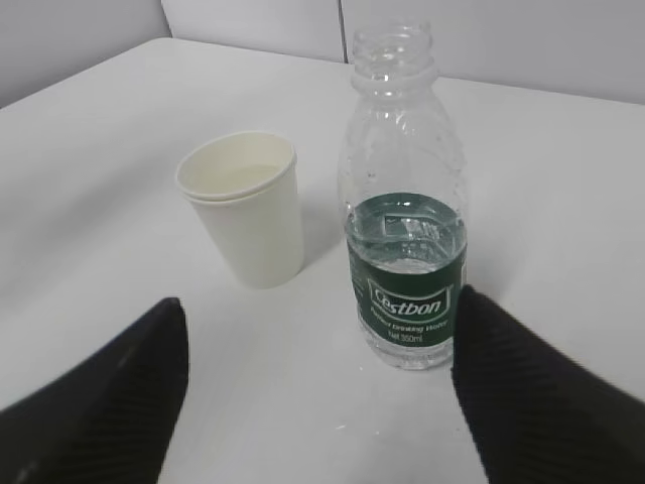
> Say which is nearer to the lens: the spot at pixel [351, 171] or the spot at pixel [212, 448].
the spot at pixel [351, 171]
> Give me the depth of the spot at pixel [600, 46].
45.1 centimeters
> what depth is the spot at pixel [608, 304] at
28.3 centimeters
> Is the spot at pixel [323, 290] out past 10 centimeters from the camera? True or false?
true
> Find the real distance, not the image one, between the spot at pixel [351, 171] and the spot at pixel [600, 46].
36.5 centimeters
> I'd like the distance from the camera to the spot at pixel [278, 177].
28.6 centimeters
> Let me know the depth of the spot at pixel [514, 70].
51.4 centimeters
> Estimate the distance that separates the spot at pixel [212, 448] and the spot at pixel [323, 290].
11.7 centimeters
